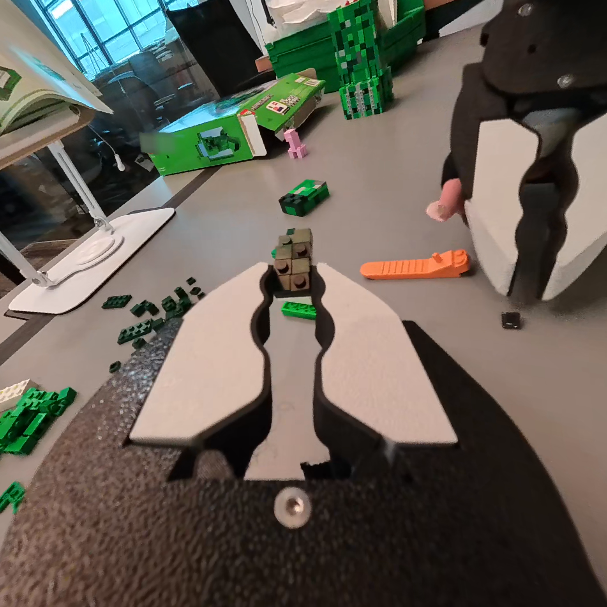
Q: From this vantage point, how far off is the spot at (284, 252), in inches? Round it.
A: 6 inches
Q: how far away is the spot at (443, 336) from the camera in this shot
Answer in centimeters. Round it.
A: 19 centimeters
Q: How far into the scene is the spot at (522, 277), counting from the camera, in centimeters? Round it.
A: 20 centimeters
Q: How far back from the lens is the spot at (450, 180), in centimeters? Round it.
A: 19 centimeters
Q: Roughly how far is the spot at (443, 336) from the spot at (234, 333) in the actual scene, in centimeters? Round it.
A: 14 centimeters
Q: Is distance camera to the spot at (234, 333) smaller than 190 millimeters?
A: yes
